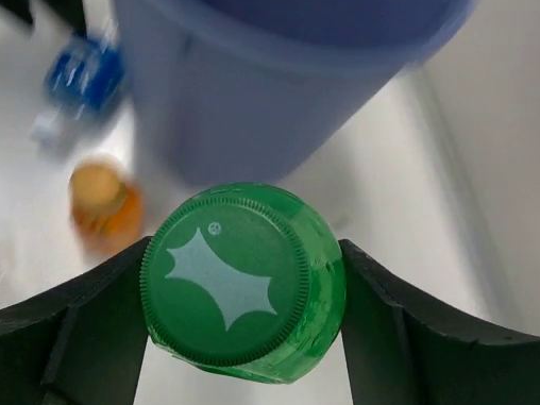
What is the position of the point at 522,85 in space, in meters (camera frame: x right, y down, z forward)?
(0.280, -0.130, 0.461)

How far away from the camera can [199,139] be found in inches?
13.76

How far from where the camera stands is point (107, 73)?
0.418m

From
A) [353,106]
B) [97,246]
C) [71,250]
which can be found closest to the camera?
[353,106]

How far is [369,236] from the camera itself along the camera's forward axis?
1.624 ft

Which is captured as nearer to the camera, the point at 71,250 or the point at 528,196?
the point at 71,250

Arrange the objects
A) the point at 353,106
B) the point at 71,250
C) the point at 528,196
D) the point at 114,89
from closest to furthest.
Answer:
the point at 353,106 < the point at 71,250 < the point at 114,89 < the point at 528,196

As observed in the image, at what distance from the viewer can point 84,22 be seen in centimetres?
36.9

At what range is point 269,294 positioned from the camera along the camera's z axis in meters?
0.110

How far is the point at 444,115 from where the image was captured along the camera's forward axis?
574mm

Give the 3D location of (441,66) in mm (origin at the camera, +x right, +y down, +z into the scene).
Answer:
(235, -186, 568)

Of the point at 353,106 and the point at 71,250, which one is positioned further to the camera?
the point at 71,250

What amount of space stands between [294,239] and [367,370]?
37 mm

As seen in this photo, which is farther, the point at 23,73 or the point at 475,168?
the point at 475,168

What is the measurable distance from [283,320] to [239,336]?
1.2 cm

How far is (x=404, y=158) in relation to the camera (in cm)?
54.6

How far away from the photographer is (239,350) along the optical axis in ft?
0.352

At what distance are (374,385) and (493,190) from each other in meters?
0.496

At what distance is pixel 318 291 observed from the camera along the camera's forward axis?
0.370ft

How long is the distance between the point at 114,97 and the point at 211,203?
394mm

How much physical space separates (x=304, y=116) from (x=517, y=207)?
1.110 ft

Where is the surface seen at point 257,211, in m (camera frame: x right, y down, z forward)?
(-0.003, 0.002, 0.116)

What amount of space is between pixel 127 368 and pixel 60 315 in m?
0.041
